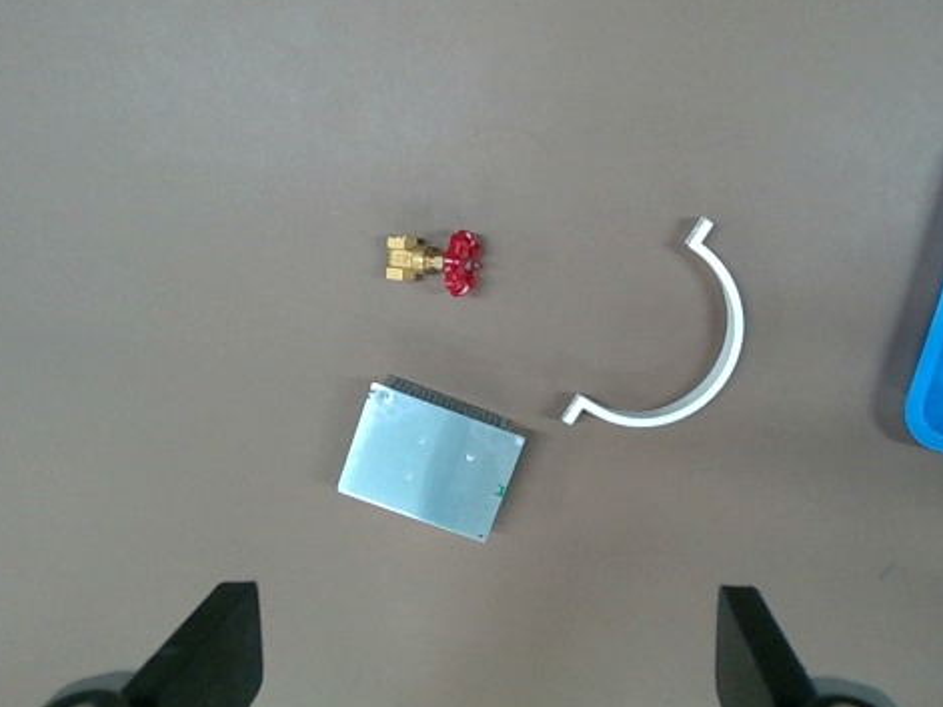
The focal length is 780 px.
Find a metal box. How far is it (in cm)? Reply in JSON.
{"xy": [431, 461], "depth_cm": 62.8}
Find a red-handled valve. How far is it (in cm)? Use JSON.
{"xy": [435, 261], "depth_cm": 61.1}
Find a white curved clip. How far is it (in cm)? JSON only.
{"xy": [731, 329], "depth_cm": 62.4}
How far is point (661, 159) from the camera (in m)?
0.619
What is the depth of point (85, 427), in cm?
66.6
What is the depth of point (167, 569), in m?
0.689
